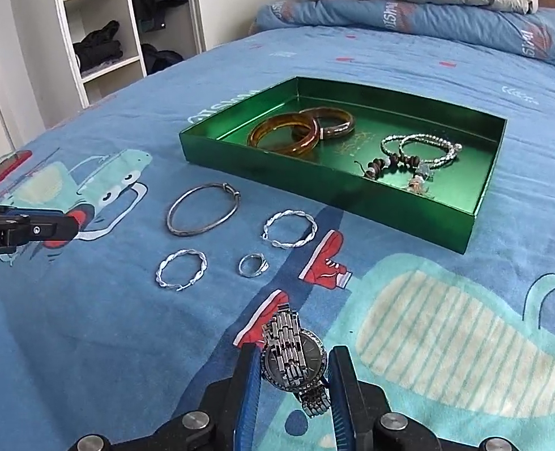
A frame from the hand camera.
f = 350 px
more distant of point 94,392 / point 466,195: Point 466,195
straight-line distance point 522,80 to point 198,214: 83 cm
Distance (point 99,173, point 187,96): 27 cm
point 187,96 camera distance: 61 cm
more distant: point 141,373 or point 198,214: Point 198,214
point 522,80 vs point 99,173 nearer: Point 99,173
